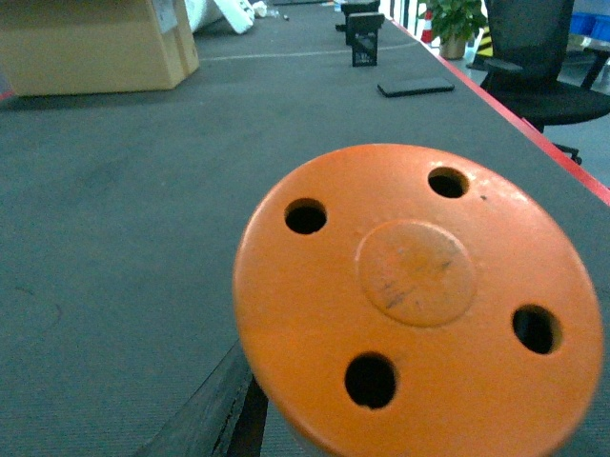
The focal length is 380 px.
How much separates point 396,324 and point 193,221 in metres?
0.476

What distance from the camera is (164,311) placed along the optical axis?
38.0 centimetres

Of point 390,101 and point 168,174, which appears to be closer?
point 168,174

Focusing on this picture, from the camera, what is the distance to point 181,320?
36.9 cm

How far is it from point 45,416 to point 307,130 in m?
0.606

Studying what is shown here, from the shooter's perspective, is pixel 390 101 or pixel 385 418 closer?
pixel 385 418

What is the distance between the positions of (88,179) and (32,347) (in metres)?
0.363

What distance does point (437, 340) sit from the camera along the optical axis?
67 mm

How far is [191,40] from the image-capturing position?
1143mm

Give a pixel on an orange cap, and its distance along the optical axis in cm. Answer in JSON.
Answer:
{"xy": [419, 305], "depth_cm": 7.0}

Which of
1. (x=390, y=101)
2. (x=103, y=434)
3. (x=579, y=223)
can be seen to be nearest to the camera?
(x=103, y=434)

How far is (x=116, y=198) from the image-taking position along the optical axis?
0.576 meters

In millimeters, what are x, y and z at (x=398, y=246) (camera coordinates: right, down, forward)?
(17, 2, 74)

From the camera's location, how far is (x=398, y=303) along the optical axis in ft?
0.229

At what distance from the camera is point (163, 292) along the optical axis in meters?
0.402

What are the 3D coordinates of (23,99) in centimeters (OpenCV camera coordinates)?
(-79.2, -37.8, 104.3)

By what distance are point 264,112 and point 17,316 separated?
2.014 feet

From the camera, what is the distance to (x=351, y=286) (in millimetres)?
72
